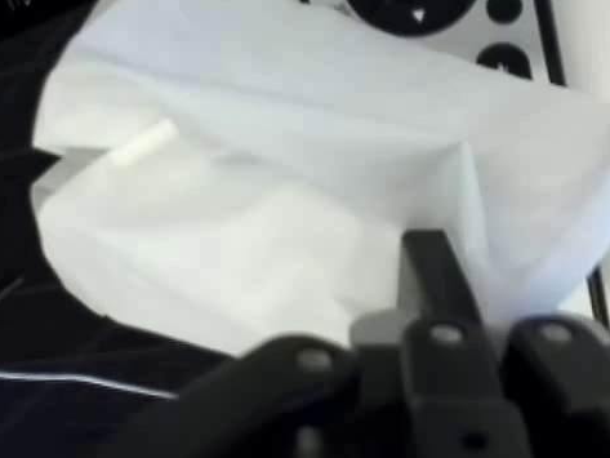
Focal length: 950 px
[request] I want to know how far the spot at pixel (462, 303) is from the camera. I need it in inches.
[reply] Maybe 5.5 in.
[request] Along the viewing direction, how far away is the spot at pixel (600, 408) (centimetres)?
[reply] Roughly 10.7 cm from the viewpoint.
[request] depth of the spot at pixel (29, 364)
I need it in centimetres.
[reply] The camera is 131.0 cm from the spot at pixel (29, 364).
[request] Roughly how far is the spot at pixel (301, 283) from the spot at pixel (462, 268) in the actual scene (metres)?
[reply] They're about 0.036 m apart.
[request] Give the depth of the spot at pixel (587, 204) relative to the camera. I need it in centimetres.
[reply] It's 16.2 cm away.
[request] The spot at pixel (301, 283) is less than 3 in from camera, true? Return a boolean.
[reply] False
